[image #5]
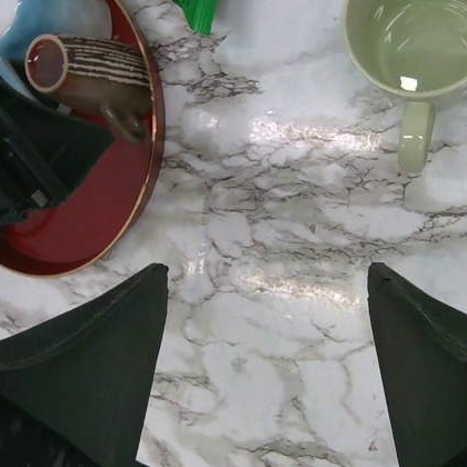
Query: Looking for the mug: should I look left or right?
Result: Right
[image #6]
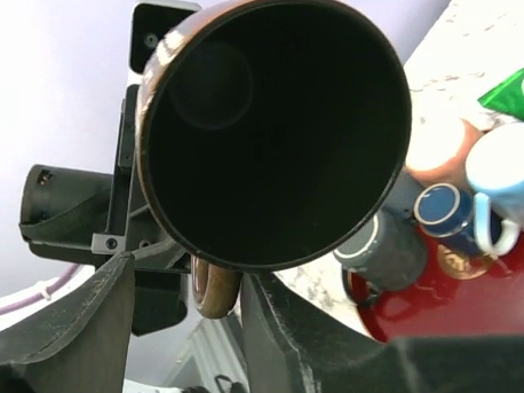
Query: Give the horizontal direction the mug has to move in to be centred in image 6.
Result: Left
